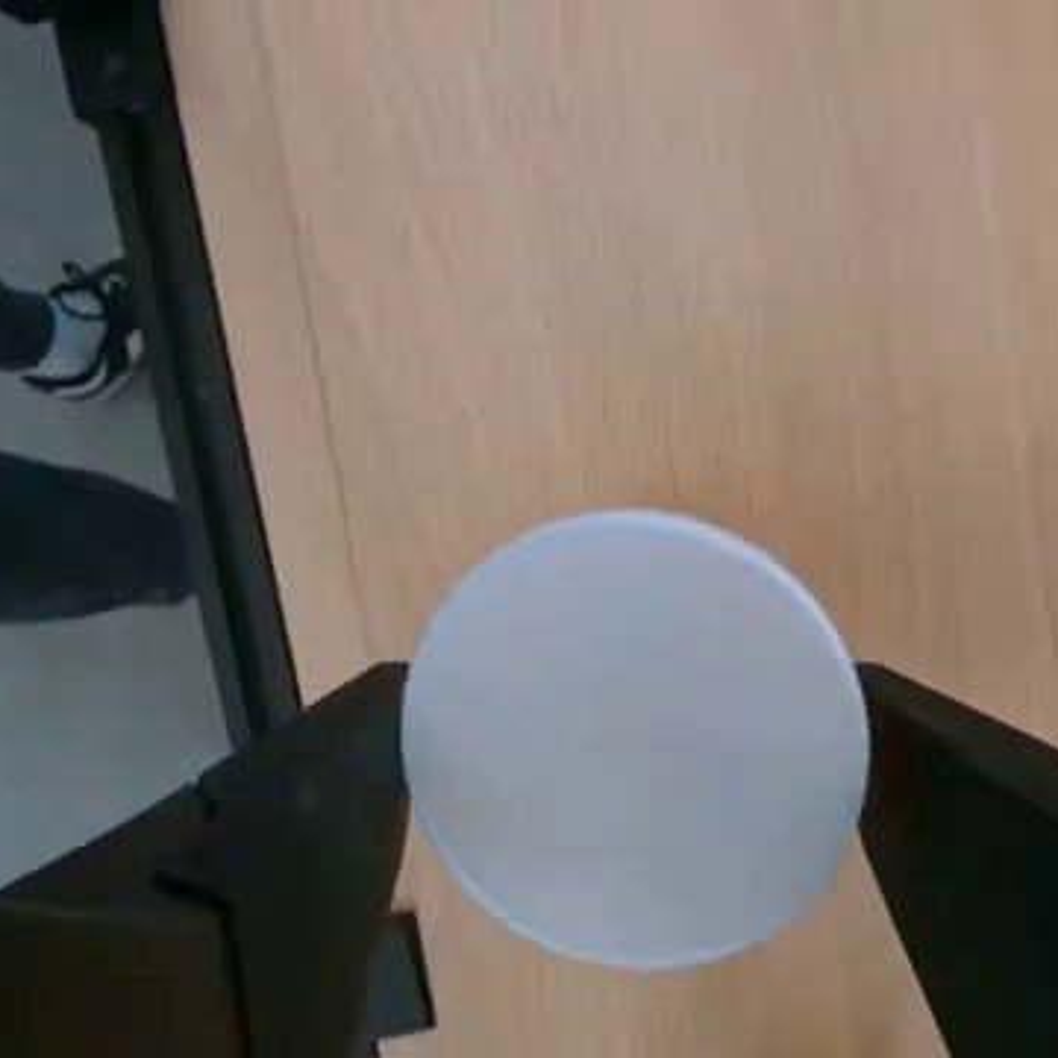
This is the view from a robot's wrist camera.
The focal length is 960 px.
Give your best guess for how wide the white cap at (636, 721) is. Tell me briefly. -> I'd say 1.7 inches.
